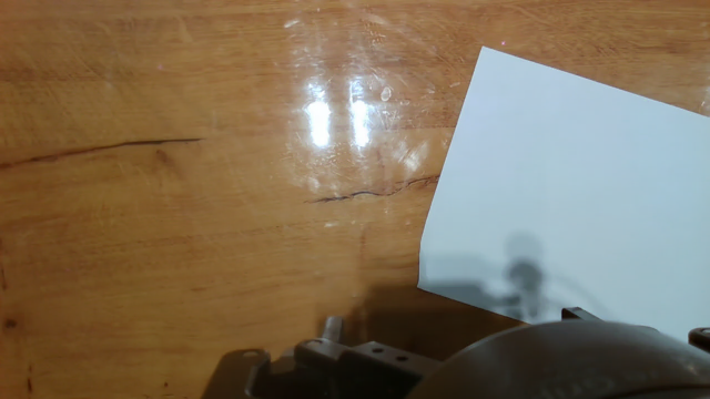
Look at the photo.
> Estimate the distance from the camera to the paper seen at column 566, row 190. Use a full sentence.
The distance between the camera and the paper seen at column 566, row 190 comes out to 425 mm.
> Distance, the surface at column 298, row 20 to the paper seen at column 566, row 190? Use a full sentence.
The direct distance between the surface at column 298, row 20 and the paper seen at column 566, row 190 works out to 267 mm.
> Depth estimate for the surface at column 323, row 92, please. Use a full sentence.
The surface at column 323, row 92 lies at roughly 424 mm from the camera.
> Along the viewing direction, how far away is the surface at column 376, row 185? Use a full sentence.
The camera is separated from the surface at column 376, row 185 by 426 mm.
